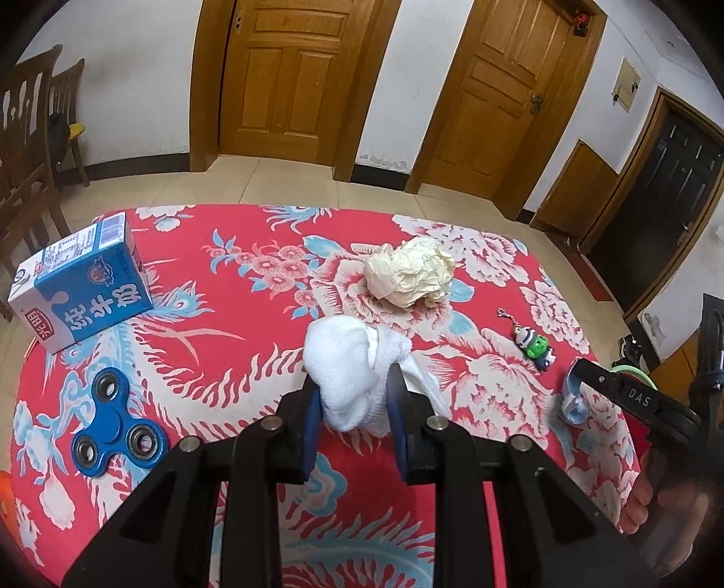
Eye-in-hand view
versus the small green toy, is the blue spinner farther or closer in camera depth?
Closer
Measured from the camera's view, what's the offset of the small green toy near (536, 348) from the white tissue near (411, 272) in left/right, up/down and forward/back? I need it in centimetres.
12.0cm right, 6.1cm down and 1.7cm forward
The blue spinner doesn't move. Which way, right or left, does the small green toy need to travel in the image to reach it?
Left
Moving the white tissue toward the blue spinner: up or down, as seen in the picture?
Down
